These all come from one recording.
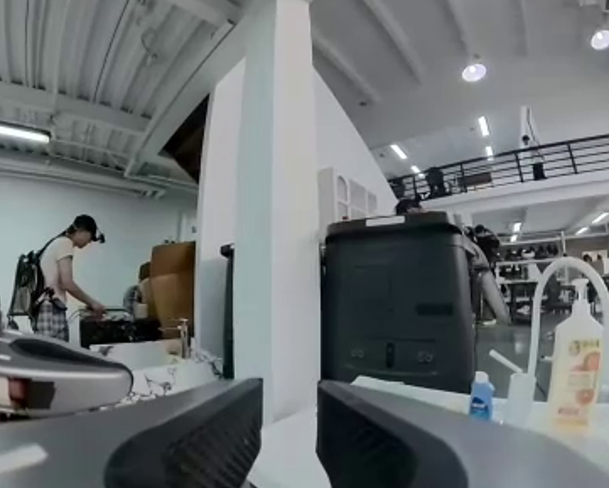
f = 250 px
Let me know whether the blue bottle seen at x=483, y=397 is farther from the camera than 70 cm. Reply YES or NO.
NO
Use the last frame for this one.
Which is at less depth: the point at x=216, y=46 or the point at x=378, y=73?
the point at x=216, y=46
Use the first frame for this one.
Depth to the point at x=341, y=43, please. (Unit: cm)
382 cm
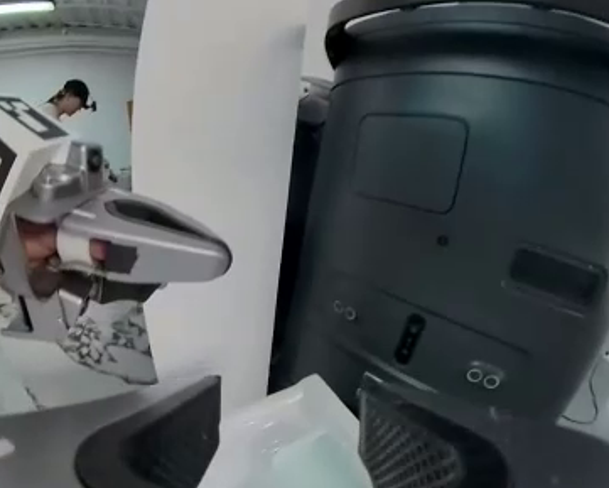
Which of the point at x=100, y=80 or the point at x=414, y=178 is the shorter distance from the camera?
the point at x=414, y=178
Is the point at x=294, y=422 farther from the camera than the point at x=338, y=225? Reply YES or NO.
NO
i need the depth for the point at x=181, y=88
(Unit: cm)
28 cm
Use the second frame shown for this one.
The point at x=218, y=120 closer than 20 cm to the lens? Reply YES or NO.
NO
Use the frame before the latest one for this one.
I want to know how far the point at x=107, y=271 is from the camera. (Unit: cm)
292 cm
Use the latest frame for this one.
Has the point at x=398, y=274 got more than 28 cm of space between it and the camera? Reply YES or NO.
YES
